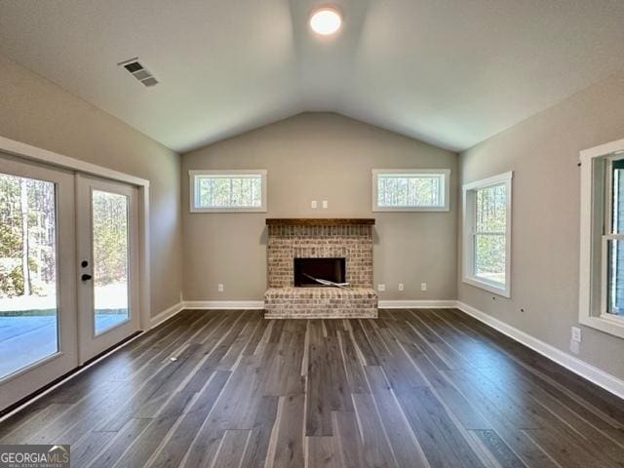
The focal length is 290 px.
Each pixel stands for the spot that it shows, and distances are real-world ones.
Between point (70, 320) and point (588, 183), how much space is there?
4798mm

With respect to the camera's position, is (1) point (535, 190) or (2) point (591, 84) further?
(1) point (535, 190)

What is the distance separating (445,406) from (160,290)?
3.81 meters

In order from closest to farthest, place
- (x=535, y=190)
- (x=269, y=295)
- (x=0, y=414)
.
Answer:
1. (x=0, y=414)
2. (x=535, y=190)
3. (x=269, y=295)

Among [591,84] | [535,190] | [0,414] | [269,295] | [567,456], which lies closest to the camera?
[567,456]

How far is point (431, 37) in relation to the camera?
249cm

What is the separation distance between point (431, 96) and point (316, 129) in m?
1.94

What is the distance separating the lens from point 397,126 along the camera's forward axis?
4488 mm

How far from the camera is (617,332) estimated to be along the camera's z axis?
226 cm

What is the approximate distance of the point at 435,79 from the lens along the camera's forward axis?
10.0 ft

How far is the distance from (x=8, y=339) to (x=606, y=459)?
397 cm

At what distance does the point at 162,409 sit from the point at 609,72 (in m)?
4.30

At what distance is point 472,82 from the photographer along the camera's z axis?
115 inches

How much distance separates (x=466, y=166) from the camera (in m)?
4.55

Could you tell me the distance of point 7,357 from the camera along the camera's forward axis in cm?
209

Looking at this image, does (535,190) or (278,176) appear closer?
(535,190)

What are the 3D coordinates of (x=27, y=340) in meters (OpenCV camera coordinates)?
(-2.23, 0.84, 2.25)

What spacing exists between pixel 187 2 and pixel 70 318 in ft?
9.30

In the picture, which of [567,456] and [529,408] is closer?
[567,456]

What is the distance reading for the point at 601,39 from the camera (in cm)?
204

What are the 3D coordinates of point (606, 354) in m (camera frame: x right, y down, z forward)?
(2.43, 0.99, 2.35)

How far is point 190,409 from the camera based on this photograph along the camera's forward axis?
2070mm

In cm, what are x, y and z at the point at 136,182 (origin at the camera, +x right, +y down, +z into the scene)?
(-218, -64, 356)
